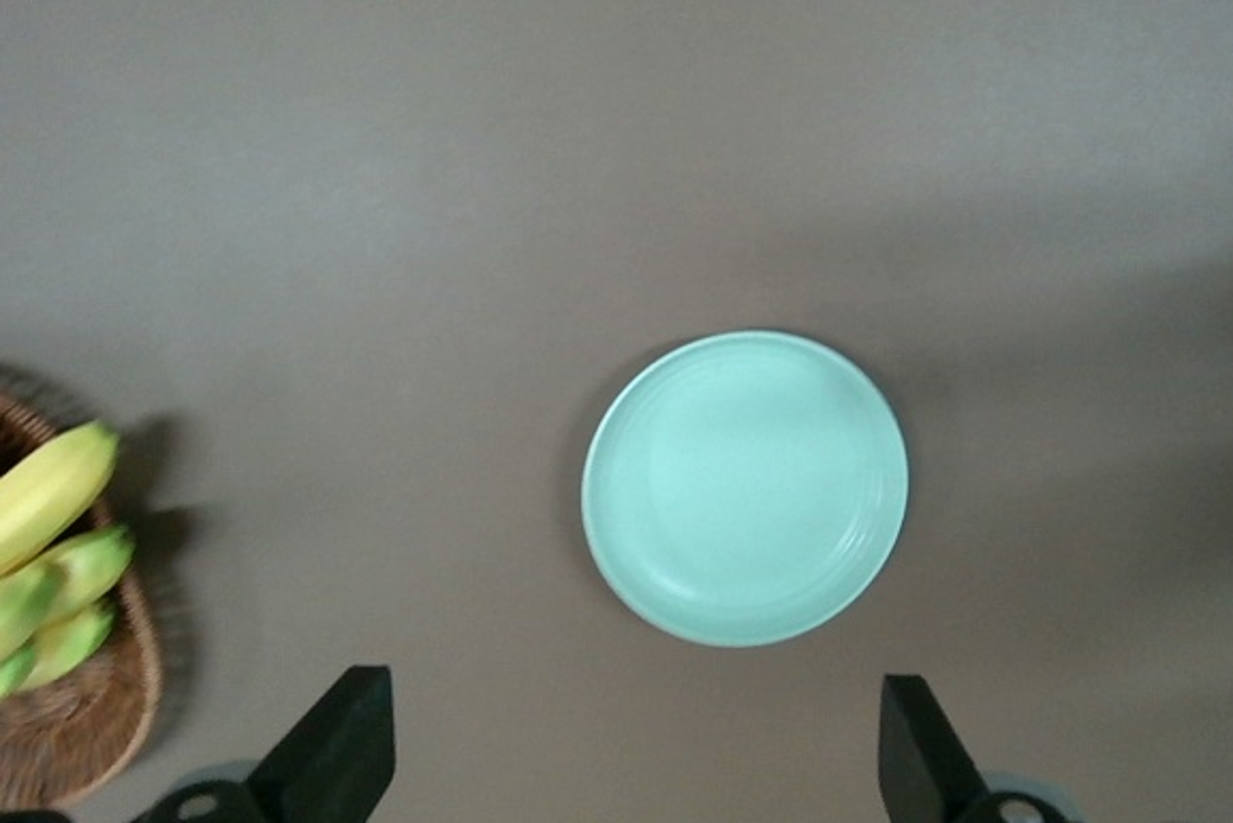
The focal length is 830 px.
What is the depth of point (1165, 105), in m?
0.500
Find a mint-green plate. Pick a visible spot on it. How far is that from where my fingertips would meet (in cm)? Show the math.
Where the fingertips would meet: pixel (638, 720), depth: about 16.4 cm
Mint-green plate: pixel (742, 494), depth: about 52.4 cm
Ahead = object depth - fingertip depth = 52.4 - 16.4 = 36.0 cm
Right of the fingertips: about 4.3 cm
Down from the fingertips: about -0.7 cm
Straight-line distance = sqrt(ahead^2 + right^2 + down^2) = sqrt(36.0^2 + 4.3^2 + (-0.7)^2) = 36.3 cm
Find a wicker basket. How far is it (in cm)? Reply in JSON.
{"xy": [73, 734], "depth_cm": 51.1}
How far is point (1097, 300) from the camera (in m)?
0.523
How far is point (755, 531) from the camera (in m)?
0.530
